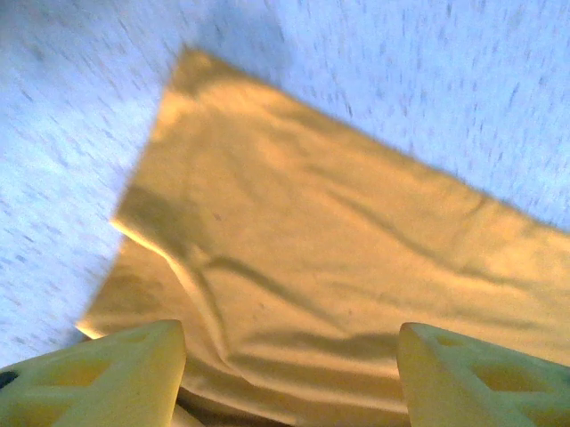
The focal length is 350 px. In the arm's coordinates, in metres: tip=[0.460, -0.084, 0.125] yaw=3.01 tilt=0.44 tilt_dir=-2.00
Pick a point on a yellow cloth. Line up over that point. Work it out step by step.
Yellow cloth: at (283, 233)
Spot straight below the gripper: (265, 261)
Error right in the picture ~ 0.010 m
Error up in the picture ~ 0.016 m
Picture right, in the arm's axes = (cos(yaw), sin(yaw)) = (cos(3.01), sin(3.01)) = (-0.991, 0.131)
Picture up, in the arm's axes = (-sin(yaw), cos(yaw)) = (-0.131, -0.991)
Move = error right * picture right + error up * picture up = 0.010 * (-0.991, 0.131) + 0.016 * (-0.131, -0.991) = (-0.012, -0.015) m
Goal = tip + move = (0.460, -0.084) + (-0.012, -0.015) = (0.448, -0.099) m
Length of the move = sqrt((-0.012)**2 + (-0.015)**2) = 0.019 m
Lined up to begin with (within 0.02 m)? 0.019 < 0.02, so yes
